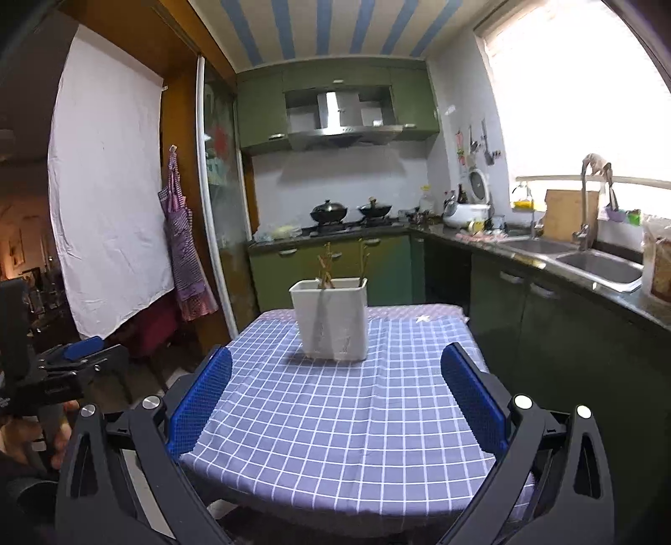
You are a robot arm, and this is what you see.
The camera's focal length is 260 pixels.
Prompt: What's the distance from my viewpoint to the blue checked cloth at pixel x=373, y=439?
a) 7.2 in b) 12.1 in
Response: b)

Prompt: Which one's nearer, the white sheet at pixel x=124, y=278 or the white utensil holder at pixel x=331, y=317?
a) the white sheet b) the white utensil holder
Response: b)

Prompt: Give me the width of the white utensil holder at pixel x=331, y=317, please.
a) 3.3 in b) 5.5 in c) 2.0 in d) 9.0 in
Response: b)

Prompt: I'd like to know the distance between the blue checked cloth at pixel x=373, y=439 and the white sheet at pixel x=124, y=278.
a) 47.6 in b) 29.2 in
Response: a)

